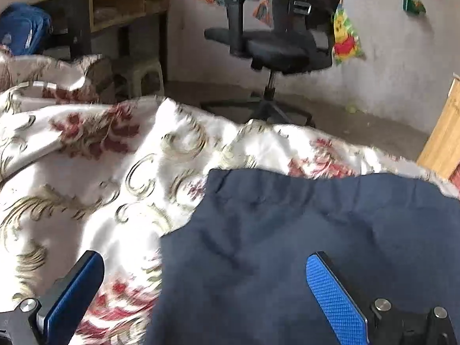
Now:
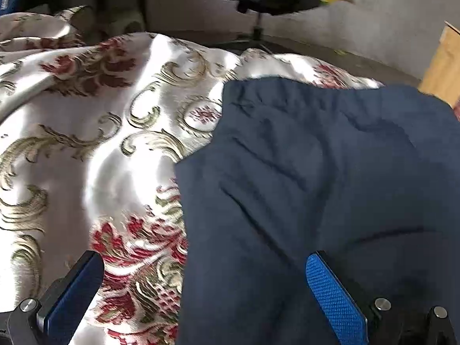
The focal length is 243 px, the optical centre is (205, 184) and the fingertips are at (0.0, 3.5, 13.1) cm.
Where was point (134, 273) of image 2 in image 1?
[112, 328]
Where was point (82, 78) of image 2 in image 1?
[89, 141]
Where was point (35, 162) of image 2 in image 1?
[38, 220]
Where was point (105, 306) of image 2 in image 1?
out of view
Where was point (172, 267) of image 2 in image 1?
[145, 327]
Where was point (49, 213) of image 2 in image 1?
[47, 267]
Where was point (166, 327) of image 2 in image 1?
out of view
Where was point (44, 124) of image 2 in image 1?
[50, 184]
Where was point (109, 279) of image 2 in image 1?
[89, 330]
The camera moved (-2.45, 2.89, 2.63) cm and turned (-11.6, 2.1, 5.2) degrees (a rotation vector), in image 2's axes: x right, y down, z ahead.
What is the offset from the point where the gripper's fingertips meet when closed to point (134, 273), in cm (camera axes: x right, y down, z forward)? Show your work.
Match in image 1: (112, 328)
Lens distortion: too large to triangulate
Estimated depth ~ 16.8 cm
Right of the camera ~ -5.3 cm
Down from the camera ~ 6.6 cm
Offset = (right, down, depth) - fingertips = (-5.3, 6.6, 16.8) - (0.0, 3.5, 13.1) = (-5.3, 3.1, 3.7) cm
If I closed now, would that point be between the fingertips? no
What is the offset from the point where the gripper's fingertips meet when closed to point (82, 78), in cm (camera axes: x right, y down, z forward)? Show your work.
Match in image 1: (89, 141)
Lens distortion: too large to triangulate
Estimated depth ~ 25.1 cm
Right of the camera ~ -15.2 cm
Down from the camera ~ -13.2 cm
Offset = (right, down, depth) - fingertips = (-15.2, -13.2, 25.1) - (0.0, 3.5, 13.1) = (-15.2, -16.7, 12.0) cm
If I closed now, would that point be between the fingertips? no
